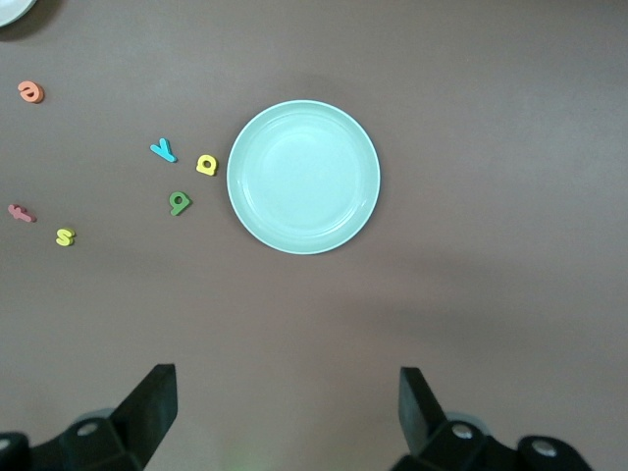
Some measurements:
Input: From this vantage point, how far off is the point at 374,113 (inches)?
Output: Around 19.5 in
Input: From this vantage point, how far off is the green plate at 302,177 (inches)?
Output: Around 20.2 in
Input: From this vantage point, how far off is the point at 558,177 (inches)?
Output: Around 20.1 in
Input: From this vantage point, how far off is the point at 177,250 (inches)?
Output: Around 21.4 in
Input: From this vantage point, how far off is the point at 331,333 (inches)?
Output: Around 22.3 in
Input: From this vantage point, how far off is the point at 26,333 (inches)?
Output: Around 22.7 in
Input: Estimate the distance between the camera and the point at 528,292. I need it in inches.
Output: Around 21.6 in
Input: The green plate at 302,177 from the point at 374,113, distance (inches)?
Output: Around 4.9 in
